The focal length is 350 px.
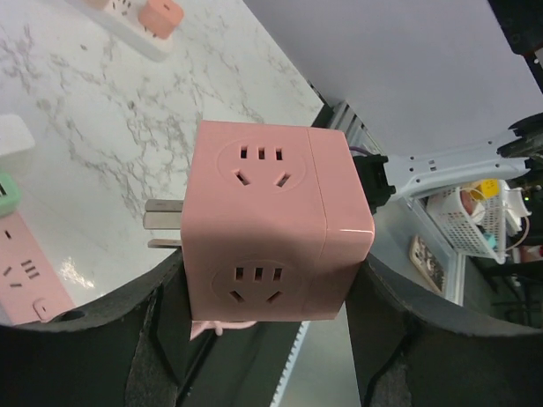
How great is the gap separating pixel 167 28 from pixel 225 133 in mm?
383

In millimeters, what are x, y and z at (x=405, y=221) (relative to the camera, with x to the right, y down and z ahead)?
(320, 43, 816)

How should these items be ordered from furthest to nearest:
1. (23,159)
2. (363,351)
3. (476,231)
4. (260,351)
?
(476,231), (260,351), (23,159), (363,351)

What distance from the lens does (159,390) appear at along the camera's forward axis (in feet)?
0.278

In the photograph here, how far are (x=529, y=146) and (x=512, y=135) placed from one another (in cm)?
3.5

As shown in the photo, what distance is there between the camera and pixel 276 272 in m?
0.113

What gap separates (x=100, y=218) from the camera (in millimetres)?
377

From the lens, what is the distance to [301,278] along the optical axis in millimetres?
116

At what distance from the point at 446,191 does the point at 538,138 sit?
0.436 meters

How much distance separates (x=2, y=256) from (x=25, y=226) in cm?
3.0

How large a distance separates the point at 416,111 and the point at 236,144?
72.4 centimetres

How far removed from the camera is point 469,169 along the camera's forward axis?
1.558ft

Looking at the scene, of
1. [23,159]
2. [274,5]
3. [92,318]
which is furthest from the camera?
[274,5]

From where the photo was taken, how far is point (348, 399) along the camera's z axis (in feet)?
1.766

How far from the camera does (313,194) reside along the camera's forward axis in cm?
11.2

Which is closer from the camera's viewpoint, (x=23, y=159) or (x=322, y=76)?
(x=23, y=159)

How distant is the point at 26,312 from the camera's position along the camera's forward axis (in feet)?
0.951

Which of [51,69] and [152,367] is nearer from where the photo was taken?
[152,367]

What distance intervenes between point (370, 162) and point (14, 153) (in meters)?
0.412

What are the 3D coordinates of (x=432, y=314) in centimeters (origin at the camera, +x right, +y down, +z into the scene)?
(3.3, 2.3, 6.9)

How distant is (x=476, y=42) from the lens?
610 mm

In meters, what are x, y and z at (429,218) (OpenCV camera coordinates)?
(0.415, 0.038, 0.898)

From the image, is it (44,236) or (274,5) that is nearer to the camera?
(44,236)
